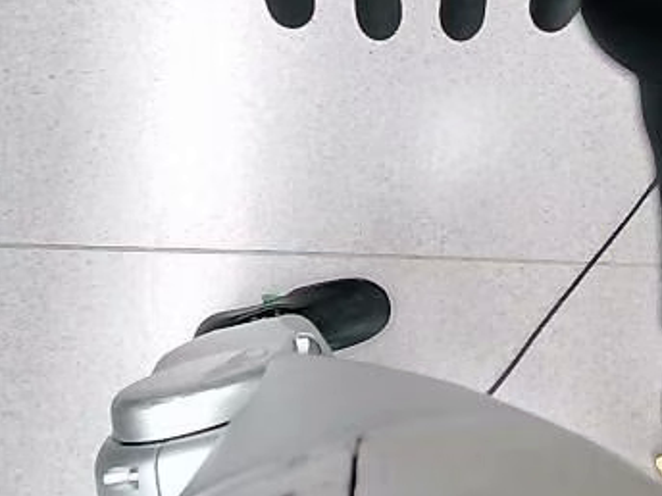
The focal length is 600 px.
far object the point at [187, 370] vs the point at [584, 395]:
The point at [584, 395]
the point at [528, 208] depth value:
25.2 inches
the point at [441, 223] camera distance:
24.9 inches
Euclidean the point at [210, 341]–the point at [528, 208]:
16.7 inches
depth reading for the point at [210, 341]:
13.2 inches
